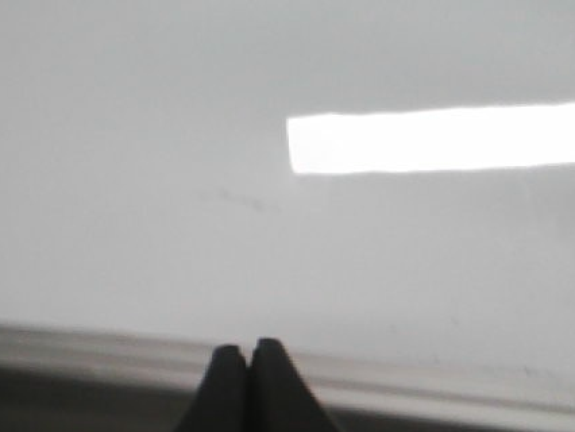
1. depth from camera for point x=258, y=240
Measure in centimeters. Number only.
27.5
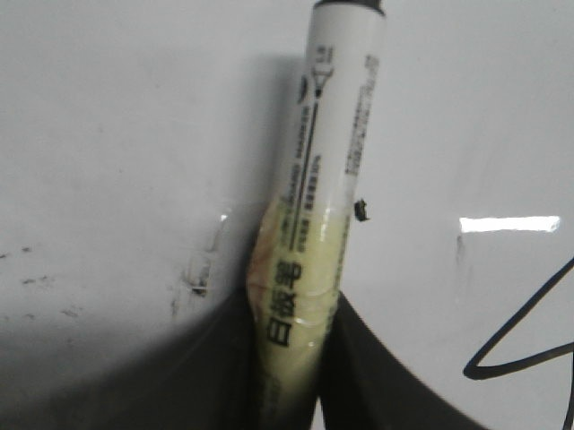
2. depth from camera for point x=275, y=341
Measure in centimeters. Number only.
9.5
